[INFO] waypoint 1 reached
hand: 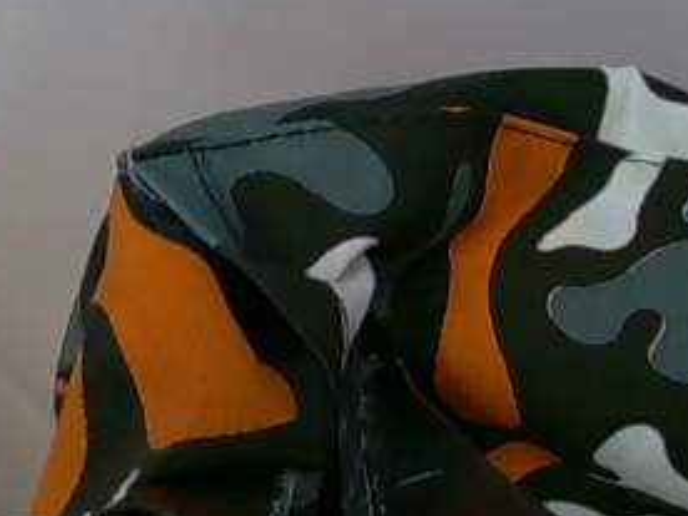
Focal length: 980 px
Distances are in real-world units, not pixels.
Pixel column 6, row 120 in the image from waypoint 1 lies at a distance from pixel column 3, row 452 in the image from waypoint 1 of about 10 inches.
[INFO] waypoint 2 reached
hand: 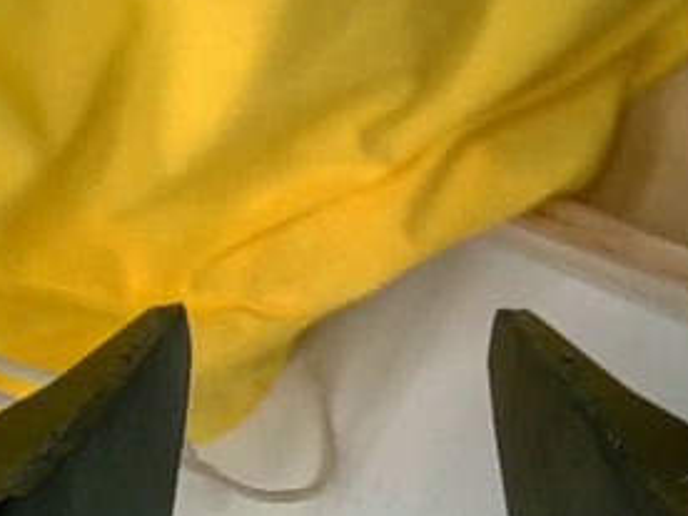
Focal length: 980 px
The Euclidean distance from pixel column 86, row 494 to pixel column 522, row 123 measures 12 inches.
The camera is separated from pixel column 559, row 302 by 17 inches.
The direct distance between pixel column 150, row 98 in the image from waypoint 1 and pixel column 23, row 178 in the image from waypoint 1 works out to 3 inches.
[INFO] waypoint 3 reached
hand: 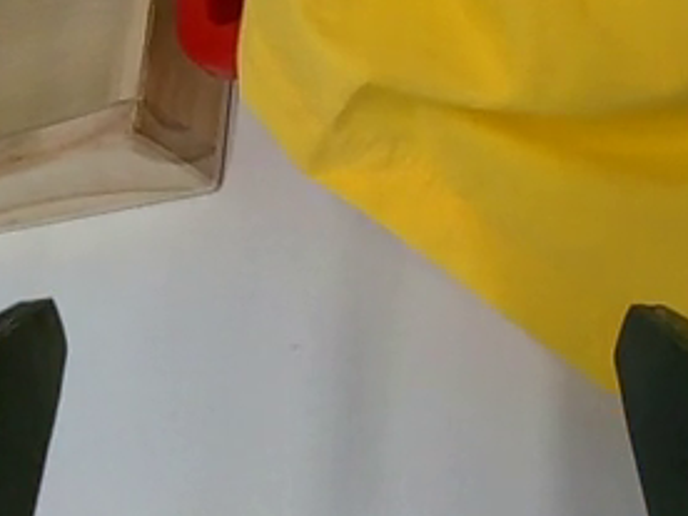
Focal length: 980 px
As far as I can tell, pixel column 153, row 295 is 15 inches from the camera.
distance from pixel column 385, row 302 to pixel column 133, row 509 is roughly 5 inches
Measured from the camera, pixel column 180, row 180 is 15 inches away.
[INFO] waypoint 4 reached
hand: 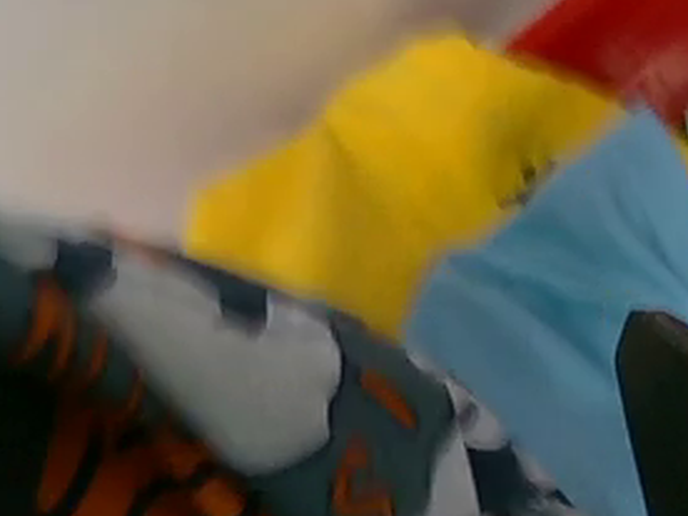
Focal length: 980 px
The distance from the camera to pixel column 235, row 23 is 16 inches.
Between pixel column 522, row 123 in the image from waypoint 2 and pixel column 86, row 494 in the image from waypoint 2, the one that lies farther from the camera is pixel column 522, row 123 in the image from waypoint 2.
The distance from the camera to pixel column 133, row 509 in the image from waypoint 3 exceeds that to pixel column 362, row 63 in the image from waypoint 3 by 5 inches.
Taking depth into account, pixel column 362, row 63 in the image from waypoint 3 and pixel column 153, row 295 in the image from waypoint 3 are 7 inches apart.
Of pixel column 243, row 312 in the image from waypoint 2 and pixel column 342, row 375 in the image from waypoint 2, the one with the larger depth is pixel column 342, row 375 in the image from waypoint 2.
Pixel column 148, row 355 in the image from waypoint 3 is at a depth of 15 inches.
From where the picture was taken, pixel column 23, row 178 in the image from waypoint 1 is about 17 inches away.
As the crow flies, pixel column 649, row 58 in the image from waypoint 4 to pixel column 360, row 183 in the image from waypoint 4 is 6 inches.
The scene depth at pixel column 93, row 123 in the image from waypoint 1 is 16 inches.
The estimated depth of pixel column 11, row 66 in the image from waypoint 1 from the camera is 15 inches.
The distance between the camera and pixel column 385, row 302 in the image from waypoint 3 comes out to 13 inches.
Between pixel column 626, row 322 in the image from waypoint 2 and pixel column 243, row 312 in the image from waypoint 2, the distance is 6 inches.
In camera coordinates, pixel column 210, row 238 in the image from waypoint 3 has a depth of 15 inches.
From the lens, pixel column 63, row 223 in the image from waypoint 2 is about 14 inches away.
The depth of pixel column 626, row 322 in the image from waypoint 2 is 16 inches.
